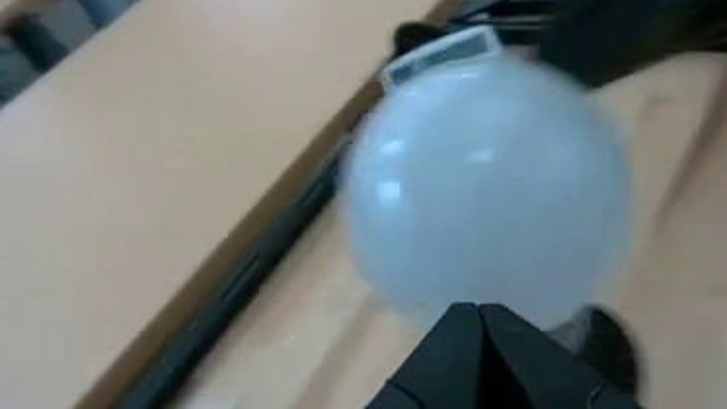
quick q: the point at (227, 55) farther from cam than the point at (141, 170)? -> Yes.
Estimate, in the real 3D scene, the distance from the point at (227, 55) to the point at (30, 226). -> 35.3 cm.
Say the depth of the point at (242, 8). -> 106.6 cm.
What is the depth value of the point at (404, 73)? -> 65.1 cm.
Straight-line distance, the point at (242, 8) to the point at (141, 170)? -> 39.3 cm.
